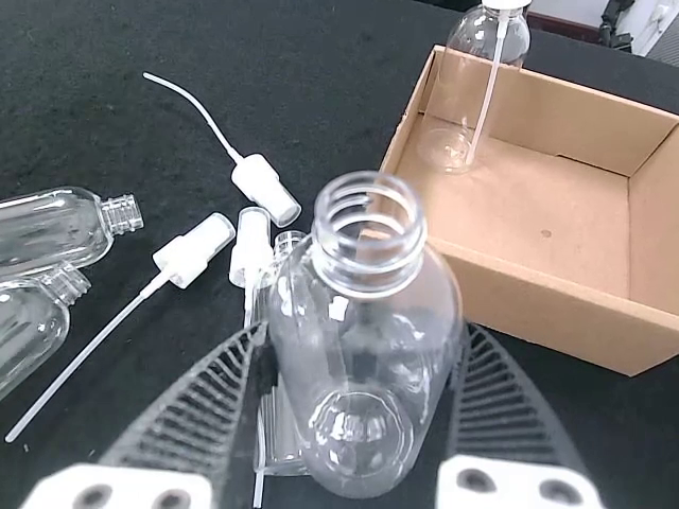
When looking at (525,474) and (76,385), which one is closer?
(525,474)

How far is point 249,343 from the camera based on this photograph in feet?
0.379

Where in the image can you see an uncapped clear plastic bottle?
(361, 266)

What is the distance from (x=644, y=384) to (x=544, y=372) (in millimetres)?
51

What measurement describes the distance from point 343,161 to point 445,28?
0.173m

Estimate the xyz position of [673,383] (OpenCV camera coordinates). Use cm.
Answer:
(17.3, 6.9, 24.5)

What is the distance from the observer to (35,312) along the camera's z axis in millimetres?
234

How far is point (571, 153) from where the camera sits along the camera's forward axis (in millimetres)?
331

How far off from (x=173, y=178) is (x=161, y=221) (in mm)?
32

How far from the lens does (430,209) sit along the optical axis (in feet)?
0.981

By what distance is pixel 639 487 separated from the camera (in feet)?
0.722

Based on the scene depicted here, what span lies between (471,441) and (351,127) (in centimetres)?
27.1

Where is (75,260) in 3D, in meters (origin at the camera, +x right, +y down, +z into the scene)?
(-0.137, 0.007, 0.258)

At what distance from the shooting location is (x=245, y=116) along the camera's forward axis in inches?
13.10

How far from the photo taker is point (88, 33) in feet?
1.189

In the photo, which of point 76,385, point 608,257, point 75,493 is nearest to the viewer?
point 75,493

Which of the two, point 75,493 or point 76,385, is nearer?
point 75,493

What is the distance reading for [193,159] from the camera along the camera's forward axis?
0.309 meters
